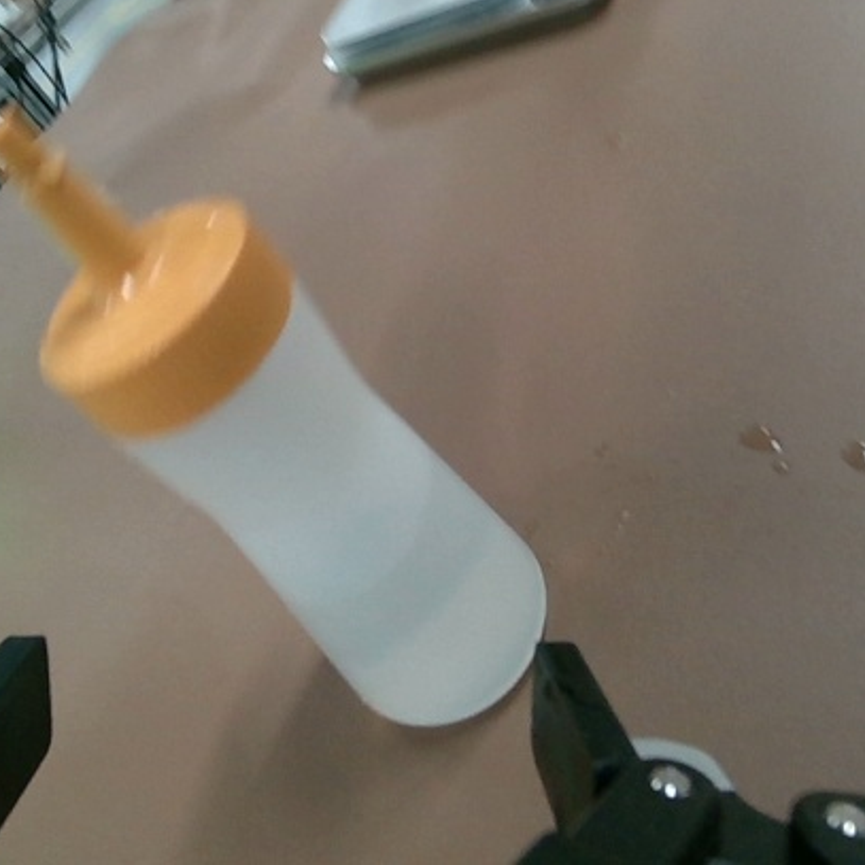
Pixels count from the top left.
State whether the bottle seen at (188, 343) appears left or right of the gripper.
left
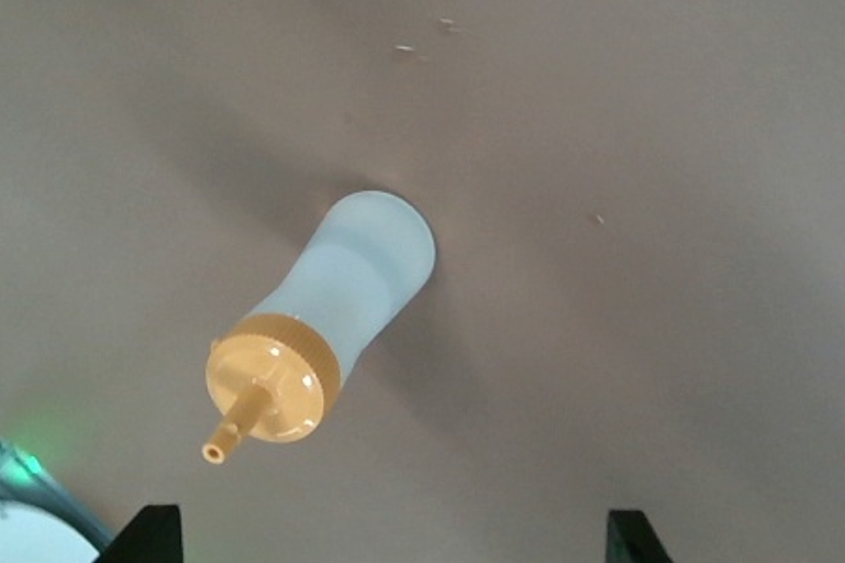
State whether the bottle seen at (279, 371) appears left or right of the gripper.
left
